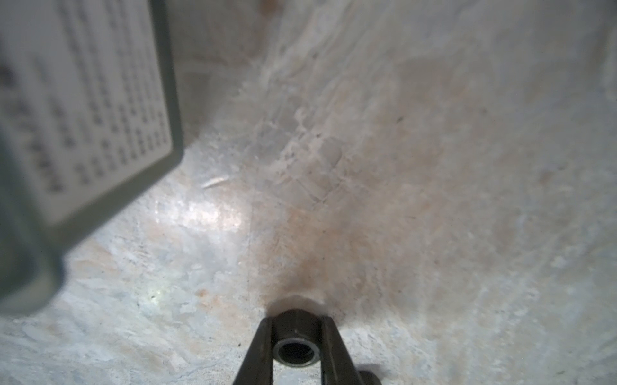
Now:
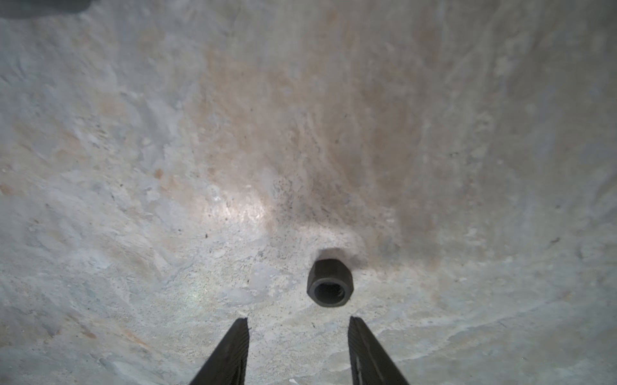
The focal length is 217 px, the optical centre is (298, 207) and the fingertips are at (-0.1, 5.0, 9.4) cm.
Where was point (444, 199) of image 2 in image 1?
[482, 339]
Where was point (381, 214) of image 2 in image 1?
[422, 344]
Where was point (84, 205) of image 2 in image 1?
[99, 308]
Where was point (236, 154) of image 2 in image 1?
[295, 288]
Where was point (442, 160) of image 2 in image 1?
[488, 314]
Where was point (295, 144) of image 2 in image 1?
[359, 288]
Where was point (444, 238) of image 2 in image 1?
[473, 364]
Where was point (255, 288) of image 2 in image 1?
out of view
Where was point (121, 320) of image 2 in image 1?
out of view
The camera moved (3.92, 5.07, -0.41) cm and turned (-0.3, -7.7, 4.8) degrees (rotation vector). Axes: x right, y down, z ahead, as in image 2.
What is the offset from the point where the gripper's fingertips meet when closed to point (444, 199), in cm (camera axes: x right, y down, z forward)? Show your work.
Match in image 1: (482, 339)
Lens distortion: small
With the camera's turn undone = (482, 339) rotated by (0.3, 7.7, -4.8) degrees = (551, 337)
Parallax in y = 337 - 199 = 138 px
Pixels from centre = 337 - 207 = 130 px
Depth = (focal length * move down - pixels from centre * move ahead) / parallax = (217 * 5.07 - 130 * (-0.41)) / 138 = (1100.19 - (-53.3)) / 138 = 1153.49 / 138 = 8.4 cm
Right of the camera = (x - centre x) * depth / focal length = (444 - 298) * 8.4 / 217 = 5.7 cm
Down from the camera = (y - centre y) * depth / focal length = (199 - 207) * 8.4 / 217 = -0.3 cm
Offset = (right, down, depth) - fingertips = (5.7, -0.3, 8.4) - (-0.1, 5.0, 9.4) = (5.8, -5.3, -1.0) cm
Would the fingertips close on that exact spot? no
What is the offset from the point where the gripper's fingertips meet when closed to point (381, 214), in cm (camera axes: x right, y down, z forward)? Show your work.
Match in image 1: (422, 344)
Lens distortion: small
With the camera's turn undone = (422, 344) rotated by (0.3, 7.7, -4.8) degrees = (476, 343)
Parallax in y = 343 - 214 = 129 px
Pixels from centre = 343 - 207 = 136 px
Depth = (focal length * move down - pixels from centre * move ahead) / parallax = (217 * 5.07 - 136 * (-0.41)) / 129 = (1100.19 - (-55.76)) / 129 = 1155.95 / 129 = 9.0 cm
Right of the camera = (x - centre x) * depth / focal length = (381 - 298) * 9.0 / 217 = 3.4 cm
Down from the camera = (y - centre y) * depth / focal length = (214 - 207) * 9.0 / 217 = 0.3 cm
Offset = (right, down, depth) - fingertips = (3.4, 0.3, 9.0) - (-0.1, 5.0, 9.4) = (3.5, -4.7, -0.4) cm
Would the fingertips close on that exact spot? no
